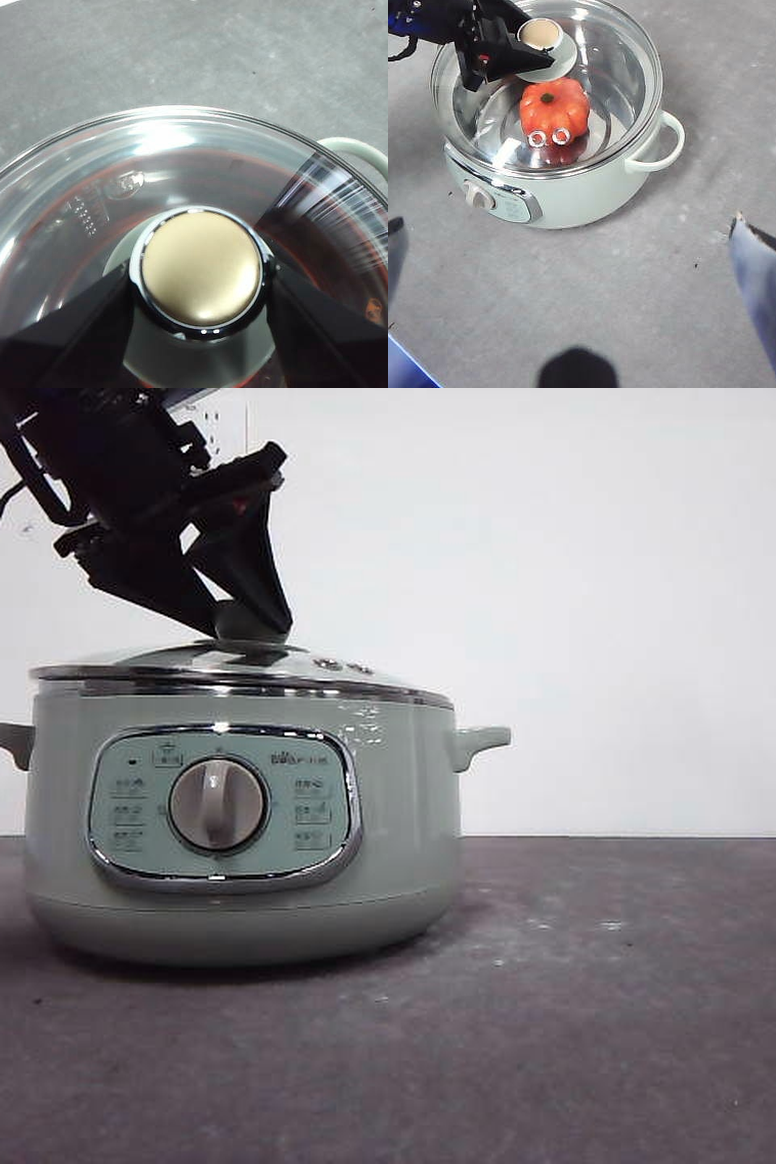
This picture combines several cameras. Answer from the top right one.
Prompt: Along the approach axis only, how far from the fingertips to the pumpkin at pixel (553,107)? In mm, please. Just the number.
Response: 358

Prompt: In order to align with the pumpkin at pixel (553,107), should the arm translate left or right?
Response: left

